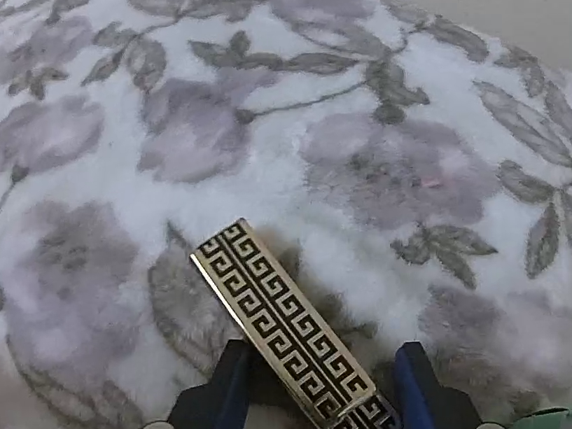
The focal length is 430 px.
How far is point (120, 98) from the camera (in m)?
0.172
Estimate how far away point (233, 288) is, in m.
0.127
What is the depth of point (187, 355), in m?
0.125
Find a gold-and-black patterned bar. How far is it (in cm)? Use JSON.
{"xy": [317, 369], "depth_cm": 11.9}
